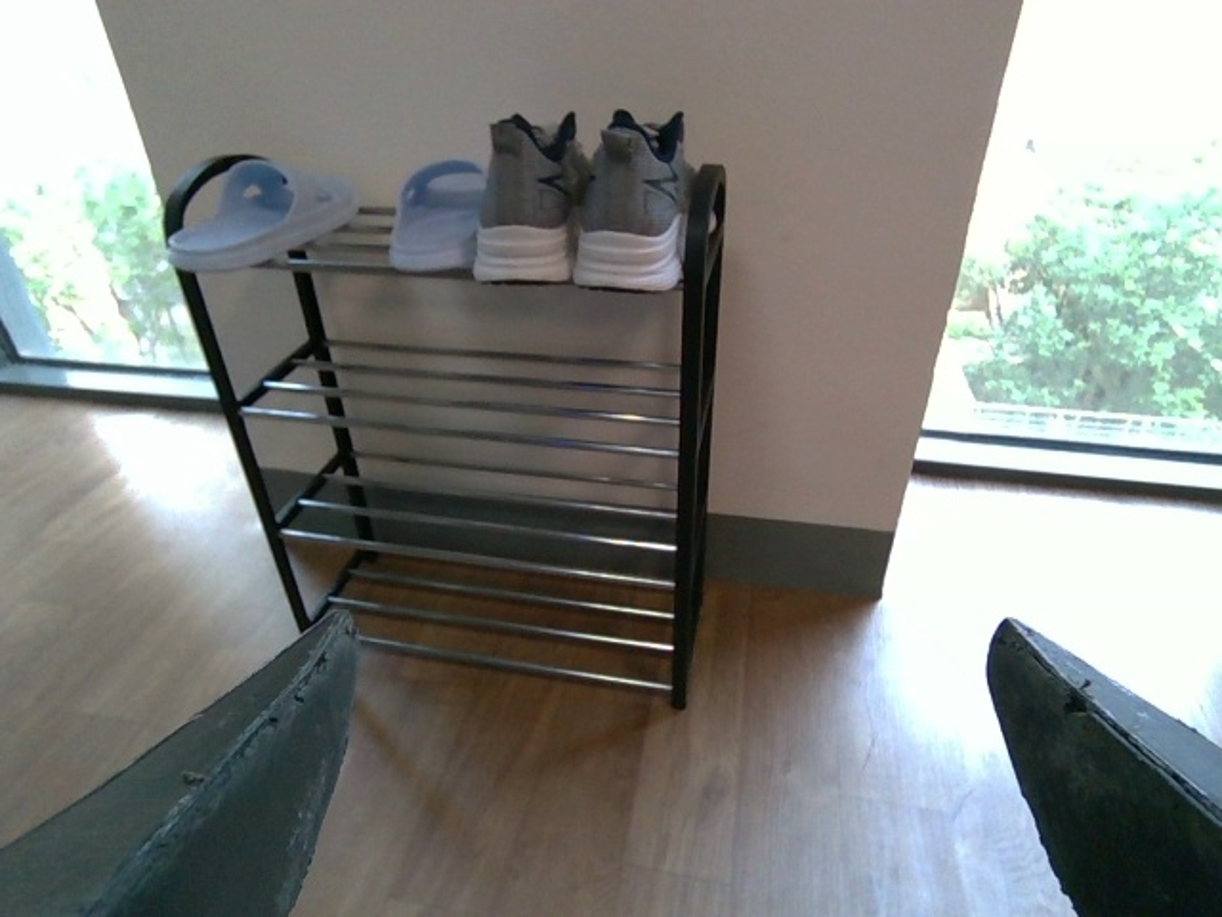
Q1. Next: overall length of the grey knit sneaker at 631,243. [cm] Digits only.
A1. 12.8

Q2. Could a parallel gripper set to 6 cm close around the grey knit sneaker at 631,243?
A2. nope

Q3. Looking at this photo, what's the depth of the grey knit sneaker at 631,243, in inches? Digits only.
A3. 22.7

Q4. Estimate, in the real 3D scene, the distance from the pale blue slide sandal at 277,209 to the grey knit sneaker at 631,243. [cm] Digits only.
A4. 34.1

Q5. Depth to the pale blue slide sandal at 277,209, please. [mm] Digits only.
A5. 684

